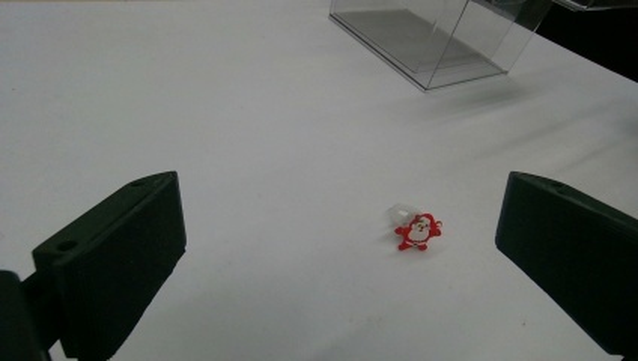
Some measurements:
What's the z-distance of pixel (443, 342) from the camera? 0.165 m.
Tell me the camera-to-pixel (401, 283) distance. 0.184 m.
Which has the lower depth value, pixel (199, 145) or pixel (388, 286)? Pixel (388, 286).
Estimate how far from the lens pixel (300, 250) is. 0.186 m.
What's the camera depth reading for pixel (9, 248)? 0.157 m.
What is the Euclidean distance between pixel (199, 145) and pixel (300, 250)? 0.106 m.
